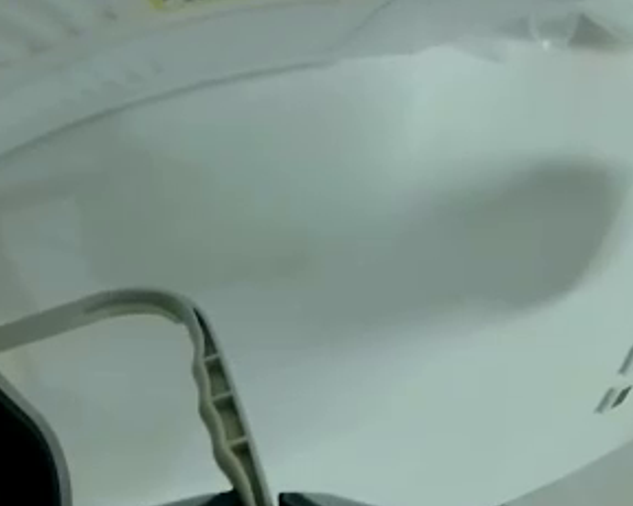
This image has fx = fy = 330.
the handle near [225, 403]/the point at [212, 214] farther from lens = The point at [212, 214]
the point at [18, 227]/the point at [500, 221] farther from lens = The point at [500, 221]
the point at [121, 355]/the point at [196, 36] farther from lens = The point at [121, 355]
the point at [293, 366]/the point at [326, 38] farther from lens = The point at [293, 366]
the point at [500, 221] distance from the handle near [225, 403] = 34.0 cm
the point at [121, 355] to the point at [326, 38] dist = 35.0 cm
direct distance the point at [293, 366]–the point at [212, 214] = 18.7 cm
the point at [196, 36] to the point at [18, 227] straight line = 22.7 cm
